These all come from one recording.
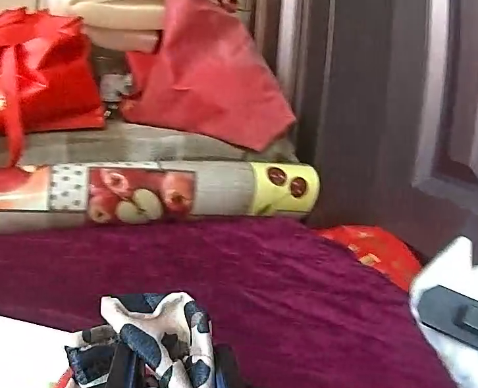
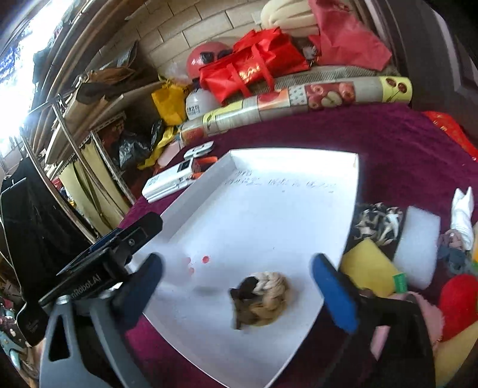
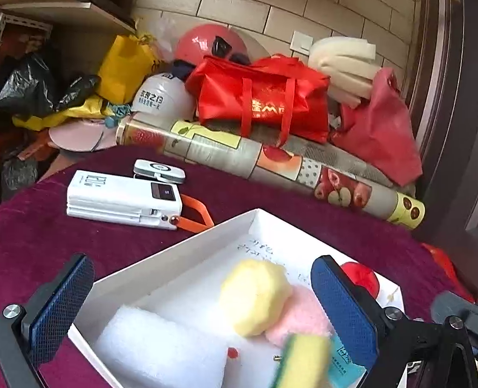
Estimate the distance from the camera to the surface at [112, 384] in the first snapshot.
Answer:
0.087 m from the camera.
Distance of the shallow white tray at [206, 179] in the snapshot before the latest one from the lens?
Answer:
Somewhere near 0.336 m.
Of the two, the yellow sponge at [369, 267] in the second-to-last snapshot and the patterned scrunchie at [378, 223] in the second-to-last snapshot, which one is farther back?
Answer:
The patterned scrunchie is deeper.
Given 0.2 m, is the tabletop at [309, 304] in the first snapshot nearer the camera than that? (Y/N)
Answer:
N
